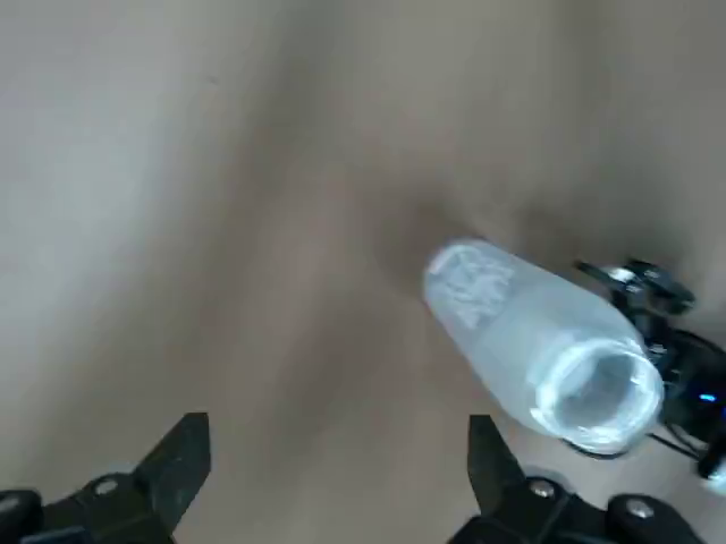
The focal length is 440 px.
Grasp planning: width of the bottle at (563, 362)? about 3.6 inches
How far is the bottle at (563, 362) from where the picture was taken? about 9.3 inches
